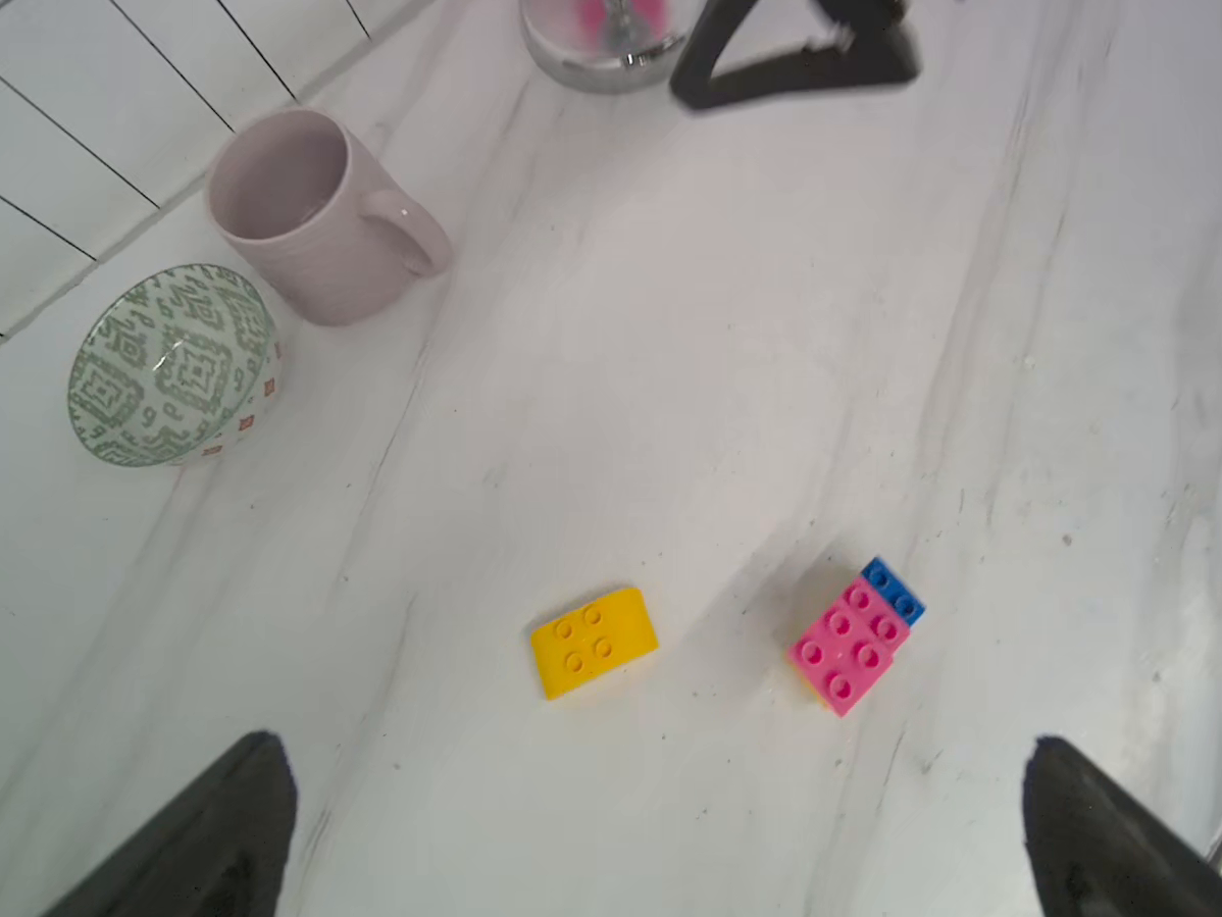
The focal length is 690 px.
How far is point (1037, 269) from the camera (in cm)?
41.3
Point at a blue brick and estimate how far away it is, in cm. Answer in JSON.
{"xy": [877, 570], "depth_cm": 32.1}
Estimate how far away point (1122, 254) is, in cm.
41.1
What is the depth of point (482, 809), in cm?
34.2
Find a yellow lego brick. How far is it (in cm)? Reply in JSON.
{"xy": [584, 643], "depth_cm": 34.8}
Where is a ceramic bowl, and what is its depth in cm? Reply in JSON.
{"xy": [170, 388], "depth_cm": 42.4}
